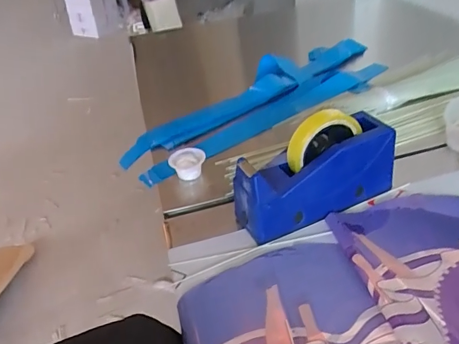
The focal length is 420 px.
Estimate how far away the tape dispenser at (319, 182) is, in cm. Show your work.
Endpoints: (234, 207), (394, 145)
True size ≈ 21.3 cm
Apparent size = √((394 - 234)² + (207 - 145)²) = 172 px
Distance from the camera = focal length × true size / apparent size = 420 × 21.3 / 172 = 52.0 cm
